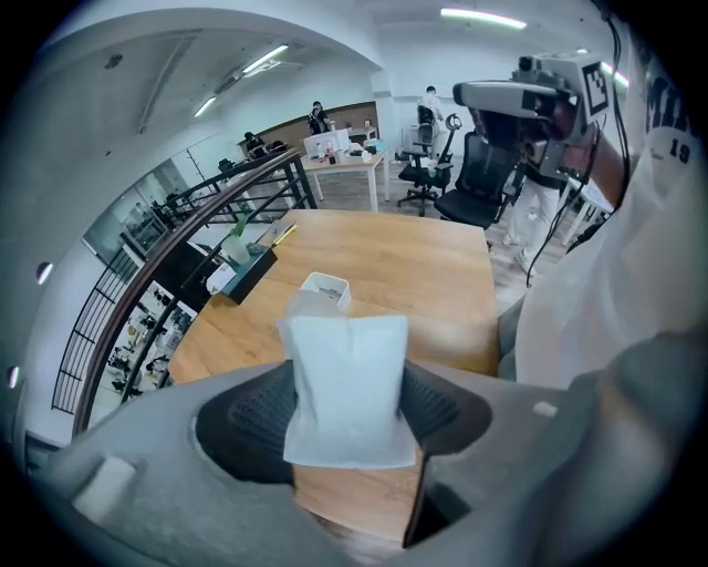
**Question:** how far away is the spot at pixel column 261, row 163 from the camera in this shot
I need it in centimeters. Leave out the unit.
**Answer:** 127.7

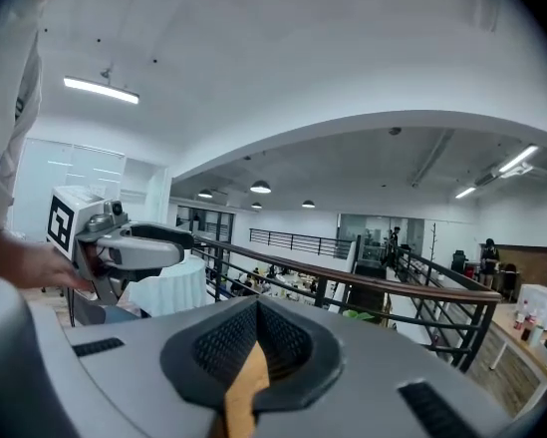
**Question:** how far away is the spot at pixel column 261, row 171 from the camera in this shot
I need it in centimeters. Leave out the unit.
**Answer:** 504.7

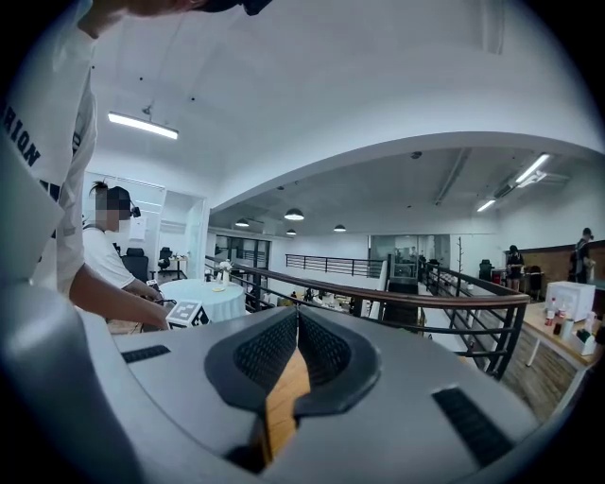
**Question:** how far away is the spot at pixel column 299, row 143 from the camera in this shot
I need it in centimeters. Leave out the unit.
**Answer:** 152.6

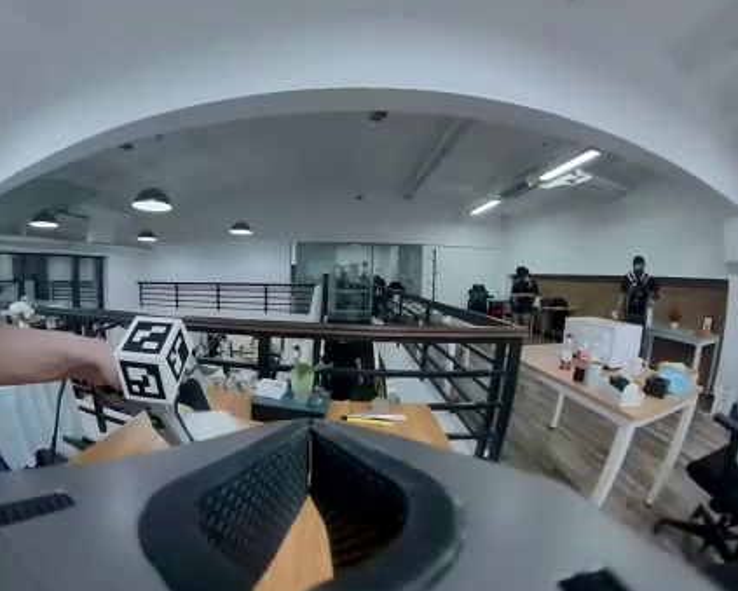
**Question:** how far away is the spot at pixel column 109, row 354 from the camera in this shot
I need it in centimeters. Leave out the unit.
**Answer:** 22.7

